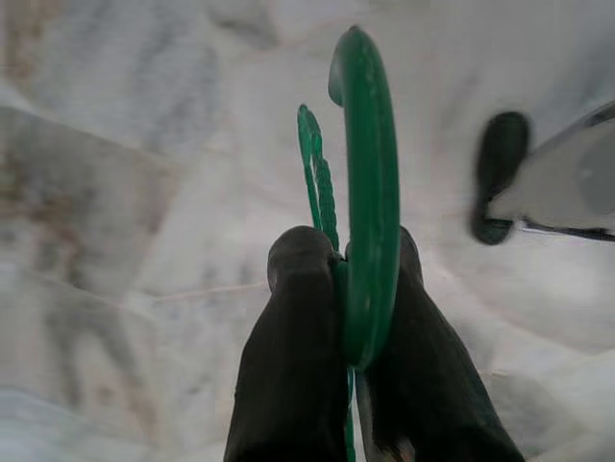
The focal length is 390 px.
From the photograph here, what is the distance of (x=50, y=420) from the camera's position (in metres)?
0.88

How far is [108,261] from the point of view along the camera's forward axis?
0.78 m

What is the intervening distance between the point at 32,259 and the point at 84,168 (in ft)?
0.79

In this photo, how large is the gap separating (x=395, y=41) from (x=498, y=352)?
1.691ft

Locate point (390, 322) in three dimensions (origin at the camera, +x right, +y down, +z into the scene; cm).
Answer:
(1.3, 1.4, 6.2)

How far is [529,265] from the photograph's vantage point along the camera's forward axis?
589 mm

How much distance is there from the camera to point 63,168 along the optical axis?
0.78 m

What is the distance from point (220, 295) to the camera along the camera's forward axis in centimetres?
70.6

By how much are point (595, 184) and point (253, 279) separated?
52.2 centimetres

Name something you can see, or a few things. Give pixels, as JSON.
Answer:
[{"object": "green hanger", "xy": [365, 192]}]

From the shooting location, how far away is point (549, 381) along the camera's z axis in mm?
641

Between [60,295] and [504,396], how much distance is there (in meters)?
0.90

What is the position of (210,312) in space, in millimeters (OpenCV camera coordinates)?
(-182, 148, 724)

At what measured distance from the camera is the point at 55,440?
883 mm

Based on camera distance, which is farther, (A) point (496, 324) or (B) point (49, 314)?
(B) point (49, 314)

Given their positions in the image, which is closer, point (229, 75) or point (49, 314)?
point (229, 75)

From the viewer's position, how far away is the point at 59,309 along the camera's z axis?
825 millimetres

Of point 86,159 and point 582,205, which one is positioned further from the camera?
point 86,159
